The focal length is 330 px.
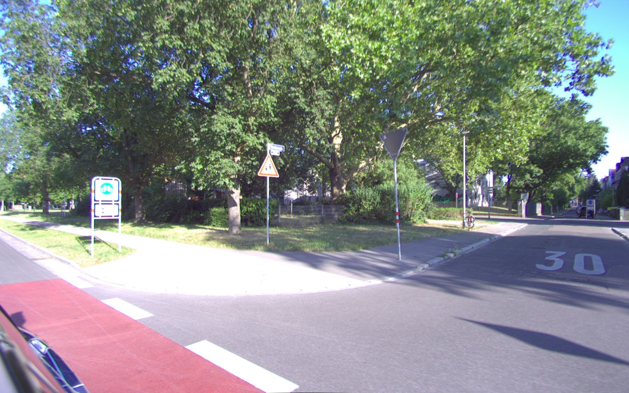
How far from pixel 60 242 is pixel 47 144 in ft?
49.1

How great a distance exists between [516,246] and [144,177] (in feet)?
68.4

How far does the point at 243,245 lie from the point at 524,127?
1691 cm

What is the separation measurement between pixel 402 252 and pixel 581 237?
33.8ft

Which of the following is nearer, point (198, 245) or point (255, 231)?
point (198, 245)

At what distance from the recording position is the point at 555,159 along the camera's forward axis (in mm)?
43320

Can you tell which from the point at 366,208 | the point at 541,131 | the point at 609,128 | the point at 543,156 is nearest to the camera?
the point at 366,208

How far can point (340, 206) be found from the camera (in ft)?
64.1

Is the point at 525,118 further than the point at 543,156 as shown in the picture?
No

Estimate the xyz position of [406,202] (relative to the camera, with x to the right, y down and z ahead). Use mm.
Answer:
(5426, 377, 18398)

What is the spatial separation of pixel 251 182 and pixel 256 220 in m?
3.46

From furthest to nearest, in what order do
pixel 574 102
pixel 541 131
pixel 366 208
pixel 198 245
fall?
pixel 541 131 → pixel 366 208 → pixel 574 102 → pixel 198 245

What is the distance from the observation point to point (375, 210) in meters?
19.4

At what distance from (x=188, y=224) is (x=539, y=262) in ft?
55.4

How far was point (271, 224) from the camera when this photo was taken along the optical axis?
55.4ft

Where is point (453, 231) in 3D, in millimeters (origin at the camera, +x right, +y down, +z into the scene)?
(7133, 1752, 16171)

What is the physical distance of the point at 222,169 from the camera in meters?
11.6

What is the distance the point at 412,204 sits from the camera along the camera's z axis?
1827cm

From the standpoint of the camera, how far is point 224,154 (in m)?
12.3

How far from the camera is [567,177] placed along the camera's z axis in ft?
164

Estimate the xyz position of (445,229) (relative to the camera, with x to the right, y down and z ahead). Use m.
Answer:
(7.01, 1.71, 16.86)

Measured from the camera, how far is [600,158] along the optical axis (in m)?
42.6

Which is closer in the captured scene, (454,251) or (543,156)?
(454,251)
